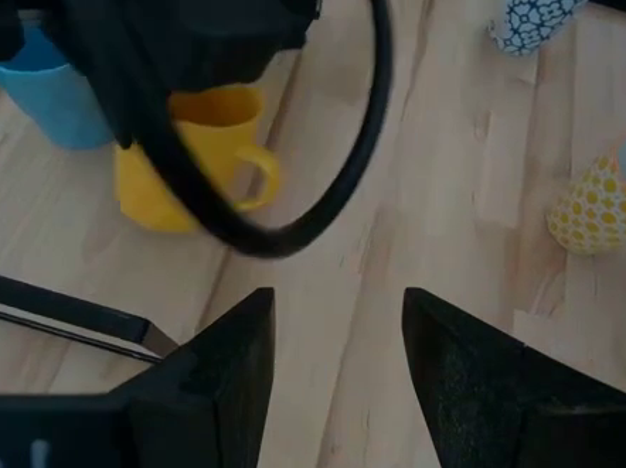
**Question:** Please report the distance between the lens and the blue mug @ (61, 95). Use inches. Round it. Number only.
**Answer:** 12

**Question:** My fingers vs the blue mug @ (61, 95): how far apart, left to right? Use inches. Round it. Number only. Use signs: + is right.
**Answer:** -7

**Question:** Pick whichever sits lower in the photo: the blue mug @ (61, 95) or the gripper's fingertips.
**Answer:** the gripper's fingertips

